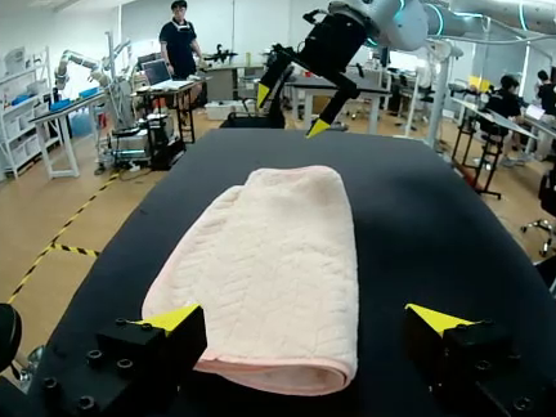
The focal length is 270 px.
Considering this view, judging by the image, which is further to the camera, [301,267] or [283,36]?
[283,36]

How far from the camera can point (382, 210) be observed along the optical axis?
0.43m

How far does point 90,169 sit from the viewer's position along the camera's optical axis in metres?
2.36

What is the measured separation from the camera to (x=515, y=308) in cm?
23.9

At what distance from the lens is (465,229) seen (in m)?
0.38

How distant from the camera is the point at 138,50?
3837 millimetres

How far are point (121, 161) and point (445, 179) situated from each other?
101.70 inches

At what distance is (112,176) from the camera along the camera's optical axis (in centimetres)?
220.0

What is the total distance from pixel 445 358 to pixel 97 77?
9.507 ft

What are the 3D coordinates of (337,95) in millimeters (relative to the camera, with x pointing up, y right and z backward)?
(164, 85, -365)

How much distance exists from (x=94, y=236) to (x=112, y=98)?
1.44 metres

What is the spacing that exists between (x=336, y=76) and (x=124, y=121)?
2.59m

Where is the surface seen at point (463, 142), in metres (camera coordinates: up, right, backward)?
(0.870, 2.403, -2.879)

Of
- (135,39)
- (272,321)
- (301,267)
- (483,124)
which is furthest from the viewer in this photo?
(135,39)

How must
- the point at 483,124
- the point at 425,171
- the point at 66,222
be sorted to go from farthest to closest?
the point at 483,124
the point at 66,222
the point at 425,171

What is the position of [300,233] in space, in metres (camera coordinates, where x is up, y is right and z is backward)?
(-0.031, 0.028, -0.334)

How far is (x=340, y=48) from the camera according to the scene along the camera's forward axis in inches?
12.67

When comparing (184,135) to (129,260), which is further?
(184,135)

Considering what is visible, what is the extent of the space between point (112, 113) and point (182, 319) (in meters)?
2.84

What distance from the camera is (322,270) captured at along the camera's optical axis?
273mm

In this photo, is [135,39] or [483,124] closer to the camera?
[483,124]

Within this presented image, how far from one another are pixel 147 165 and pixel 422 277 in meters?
2.46

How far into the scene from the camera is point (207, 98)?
3.64m
